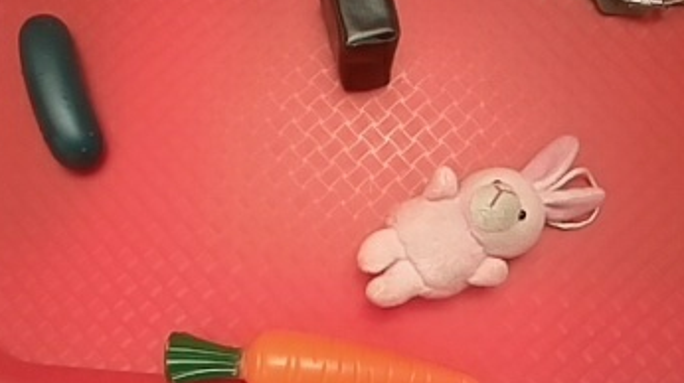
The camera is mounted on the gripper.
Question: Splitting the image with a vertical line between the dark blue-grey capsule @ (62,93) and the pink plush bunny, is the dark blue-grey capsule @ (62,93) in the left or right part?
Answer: left

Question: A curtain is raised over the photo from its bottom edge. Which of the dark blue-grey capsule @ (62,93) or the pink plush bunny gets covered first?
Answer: the pink plush bunny

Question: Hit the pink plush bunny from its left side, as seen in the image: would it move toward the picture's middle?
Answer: no

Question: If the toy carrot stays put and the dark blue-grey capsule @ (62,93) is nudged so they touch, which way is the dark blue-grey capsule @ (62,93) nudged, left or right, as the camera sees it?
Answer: right

